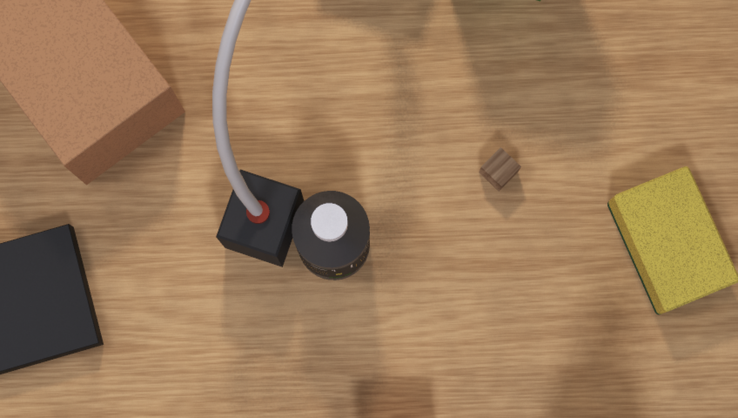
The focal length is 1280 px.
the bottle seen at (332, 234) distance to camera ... 1.05m
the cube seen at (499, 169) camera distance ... 1.17m
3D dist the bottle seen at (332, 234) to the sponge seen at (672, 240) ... 0.32m
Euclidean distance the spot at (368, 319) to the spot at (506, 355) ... 0.13m
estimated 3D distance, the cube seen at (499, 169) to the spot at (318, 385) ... 0.26m
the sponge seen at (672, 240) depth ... 1.15m
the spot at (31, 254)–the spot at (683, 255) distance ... 0.59m
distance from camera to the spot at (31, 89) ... 1.12m
